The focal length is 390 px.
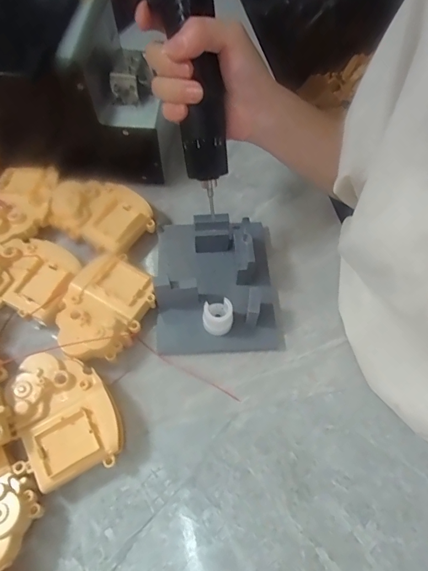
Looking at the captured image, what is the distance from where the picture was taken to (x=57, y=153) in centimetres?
45.7

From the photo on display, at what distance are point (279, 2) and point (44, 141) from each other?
0.599m

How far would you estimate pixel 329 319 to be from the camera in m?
0.369

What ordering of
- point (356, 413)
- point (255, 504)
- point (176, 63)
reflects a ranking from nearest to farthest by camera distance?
point (176, 63)
point (255, 504)
point (356, 413)

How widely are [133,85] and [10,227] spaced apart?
0.602 ft

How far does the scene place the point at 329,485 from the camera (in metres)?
0.299

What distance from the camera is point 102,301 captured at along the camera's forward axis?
0.341 metres

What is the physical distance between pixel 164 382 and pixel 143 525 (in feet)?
0.348

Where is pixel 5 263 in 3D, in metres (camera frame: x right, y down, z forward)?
(-0.192, -0.020, 0.359)

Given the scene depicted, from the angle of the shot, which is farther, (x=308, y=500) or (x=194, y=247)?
(x=194, y=247)

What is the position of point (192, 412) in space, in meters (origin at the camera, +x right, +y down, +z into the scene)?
(-0.018, 0.106, 0.326)

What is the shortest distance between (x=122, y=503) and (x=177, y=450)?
0.178 ft

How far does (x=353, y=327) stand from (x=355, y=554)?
0.173 meters

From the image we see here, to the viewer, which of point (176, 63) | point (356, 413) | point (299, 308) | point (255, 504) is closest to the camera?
point (176, 63)

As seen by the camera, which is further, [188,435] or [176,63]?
[188,435]

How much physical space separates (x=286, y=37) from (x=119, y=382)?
788 millimetres

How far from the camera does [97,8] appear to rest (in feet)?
1.193

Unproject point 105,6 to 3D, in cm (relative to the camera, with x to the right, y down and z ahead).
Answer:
(-10.3, -26.6, 37.2)

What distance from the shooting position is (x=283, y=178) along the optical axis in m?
0.451

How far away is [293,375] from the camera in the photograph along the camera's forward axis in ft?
1.120

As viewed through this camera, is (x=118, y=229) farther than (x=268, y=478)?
Yes

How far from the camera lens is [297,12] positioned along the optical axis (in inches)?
30.68

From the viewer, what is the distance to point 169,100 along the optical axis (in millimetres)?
286
